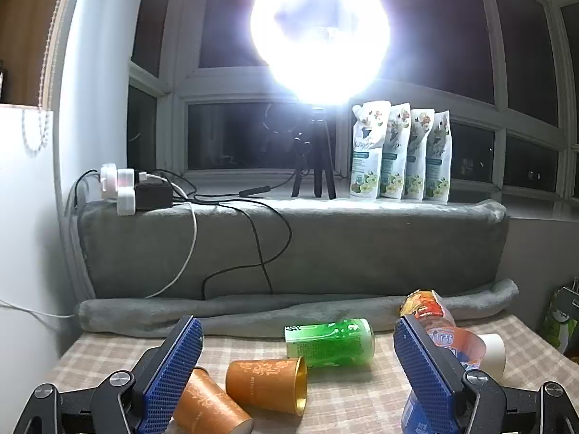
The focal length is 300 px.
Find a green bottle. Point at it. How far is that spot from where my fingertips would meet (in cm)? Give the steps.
Where the fingertips would meet: pixel (299, 316), depth ≈ 13.1 cm
Green bottle: pixel (347, 341), depth ≈ 36.4 cm
Forward = object depth - fingertip depth = 36.4 - 13.1 = 23.3 cm
Right of the fingertips ≈ 6.3 cm
Down from the fingertips ≈ 9.7 cm
Straight-line distance = √(forward² + right² + down²) = √(23.3² + 6.3² + 9.7²) = 26.0 cm
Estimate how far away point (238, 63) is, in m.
1.053
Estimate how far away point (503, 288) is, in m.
0.491
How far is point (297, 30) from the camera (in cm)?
48.4
